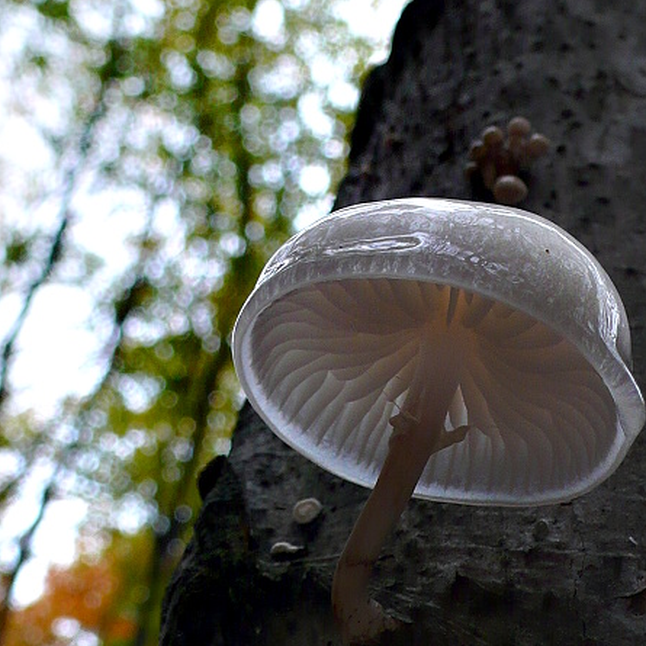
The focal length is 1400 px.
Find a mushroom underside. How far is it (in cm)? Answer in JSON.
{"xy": [487, 411], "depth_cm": 22.7}
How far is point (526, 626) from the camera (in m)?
0.200
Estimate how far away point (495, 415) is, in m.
0.223
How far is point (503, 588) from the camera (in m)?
0.204
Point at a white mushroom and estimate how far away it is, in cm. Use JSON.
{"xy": [439, 365], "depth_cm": 20.7}
